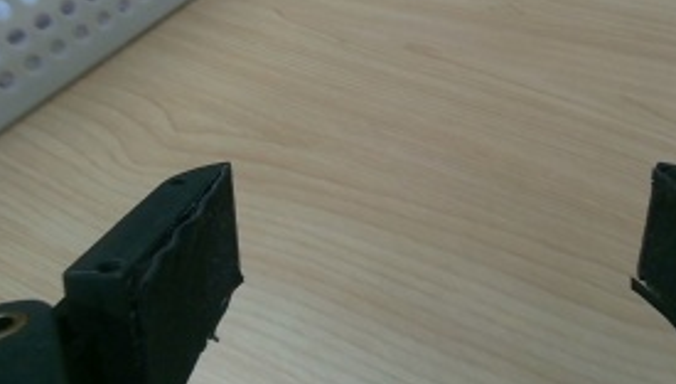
1. depth from camera for the spot at pixel (318, 276)
(Unit: millimeters) Tell me briefly.
It's 199 mm away.
2. What's the depth of the spot at pixel (313, 89) in this frame in millimeters? Tell me briefly.
It's about 272 mm away.
3. Which of the spot at pixel (72, 65) or the spot at pixel (632, 225) is the shorter distance from the camera? Tell me briefly.
Looks like the spot at pixel (632, 225).
4. From the camera, how far is the spot at pixel (556, 198) in millimeters? Tell me briefly.
It's about 207 mm away.
5. Judging from the image, how far is the spot at pixel (556, 198) from the spot at pixel (72, 65) in millimeters? Tell me briefly.
approx 253 mm
6. How far away from the viewer does the spot at pixel (55, 52) sit in millimeters? Tell me briefly.
The camera is 286 mm from the spot at pixel (55, 52).
